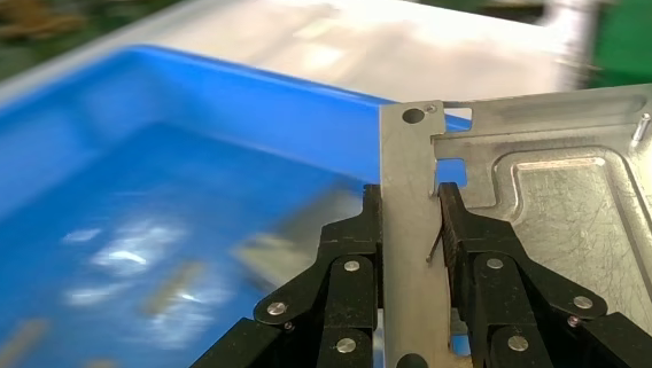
How much distance separates the camera from the spot at (x=577, y=9)?
A) 195.7 cm
B) 130.1 cm
C) 86.5 cm
D) 57.5 cm
=> D
I need to know: is the spot at (x=622, y=42) over 63 cm from the camera?
A) Yes
B) No
=> A
I'm trying to tell which is farther from the camera, the spot at (x=569, y=47) or the spot at (x=408, y=44).
A) the spot at (x=408, y=44)
B) the spot at (x=569, y=47)
=> A
Depth reading at the spot at (x=427, y=67)?
A) 32.3 cm
B) 61.6 cm
=> B
How far back from the lens is the spot at (x=468, y=70)?
A) 59.1 cm
B) 118.6 cm
C) 29.5 cm
=> A
distance the spot at (x=410, y=57) and the spot at (x=577, y=9)
A) 5.0 cm
B) 21.0 cm
C) 10.3 cm
D) 43.0 cm
=> B
